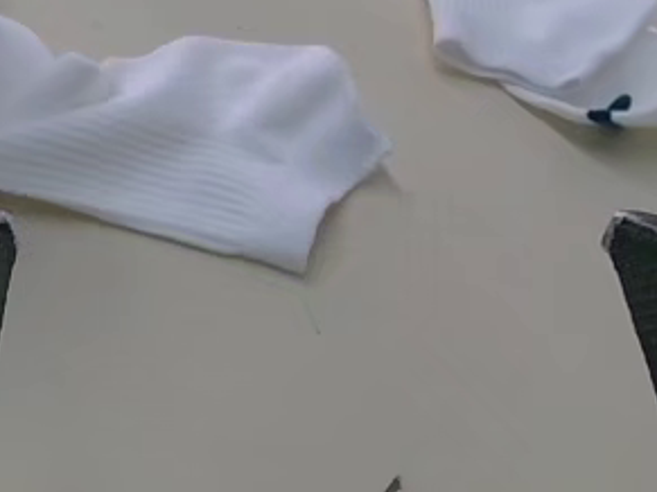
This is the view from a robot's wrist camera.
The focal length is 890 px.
Operator: Identify whichever of the spot at column 305, row 57 and the spot at column 181, row 332 lies farther from the camera.
Robot: spot at column 305, row 57
Operator: How much more distant from the viewpoint is the spot at column 174, row 23 than the spot at column 251, row 242? Measure in metres. Leave out the unit.
Robot: 0.057
Operator: Need depth of the spot at column 111, row 3 from the camera. Measure in metres. Leave out the unit.
Robot: 0.320
Operator: Tell me the distance from the camera to the spot at column 384, row 278. Measure in metres. Leave out the unit.
Robot: 0.267
Operator: What's the camera depth reading for the spot at column 649, row 328? Measure in metres. Leave out the unit.
Robot: 0.101
Operator: what's the real distance the spot at column 111, row 3 to the spot at column 649, row 328
Measure in metres. Leave out the unit.
Robot: 0.267
Operator: How far from the spot at column 384, row 278 is the spot at column 181, row 332? Measure in metres. Leave out the unit.
Robot: 0.064
